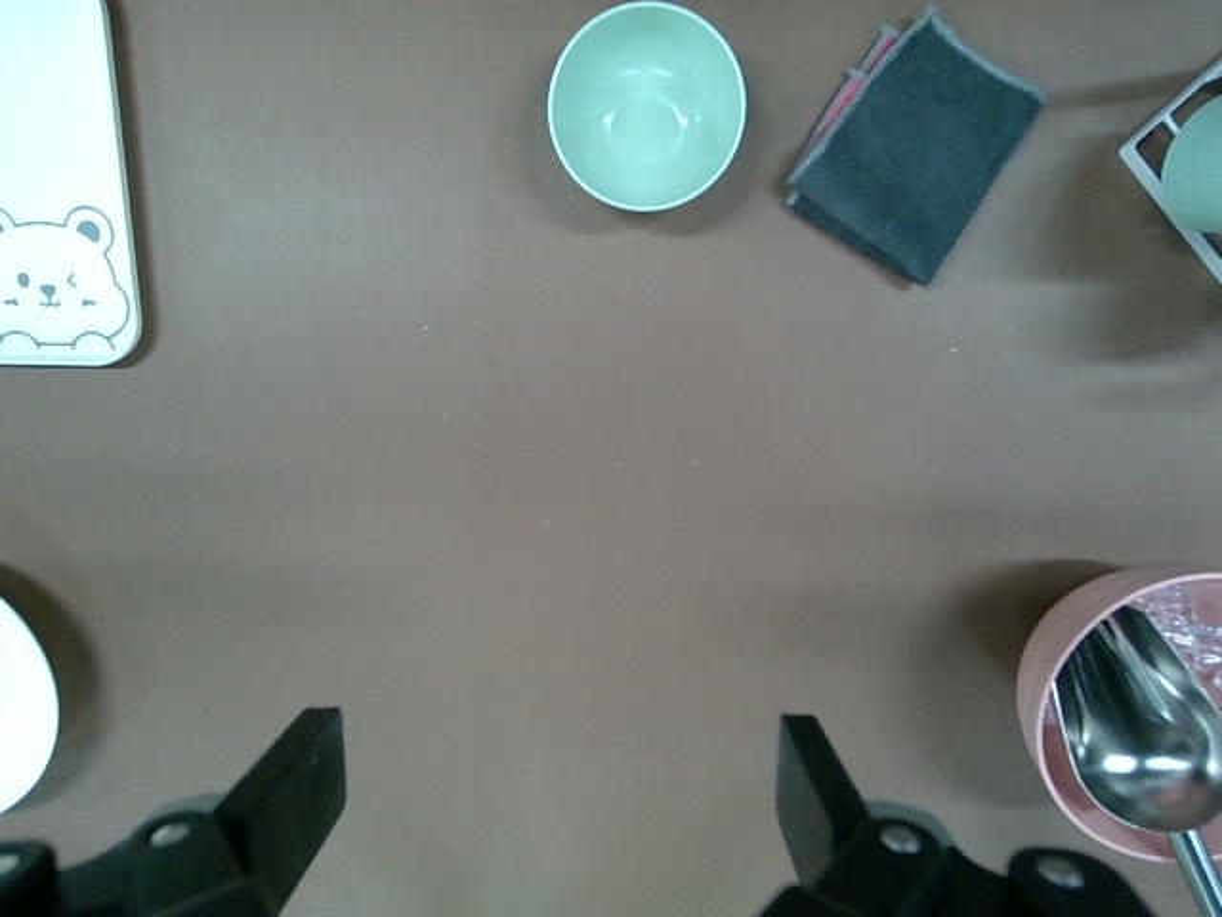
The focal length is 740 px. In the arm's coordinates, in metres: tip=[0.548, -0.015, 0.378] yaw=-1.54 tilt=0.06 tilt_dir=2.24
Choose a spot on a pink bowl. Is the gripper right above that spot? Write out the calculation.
Pink bowl: at (1072, 619)
Going straight down, the gripper lands at: (620, 464)
Gap right in the image ≈ 0.290 m
Gap up in the image ≈ -0.092 m
Image right, in the arm's axes = (cos(yaw), sin(yaw)) = (cos(-1.54), sin(-1.54)) = (0.031, -1.000)
Image up, in the arm's axes = (-sin(yaw), cos(yaw)) = (1.000, 0.031)
Move = gap right × image right + gap up × image up = 0.290 × (0.031, -1.000) + (-0.092) × (1.000, 0.031) = (-0.083, -0.293) m
Goal = tip + move = (0.548, -0.015) + (-0.083, -0.293) = (0.465, -0.308) m
Distance to move = √((-0.083)² + (-0.293)²) = 0.305 m
Lined up (within 0.02 m)? 0.305 ≥ 0.02, so no
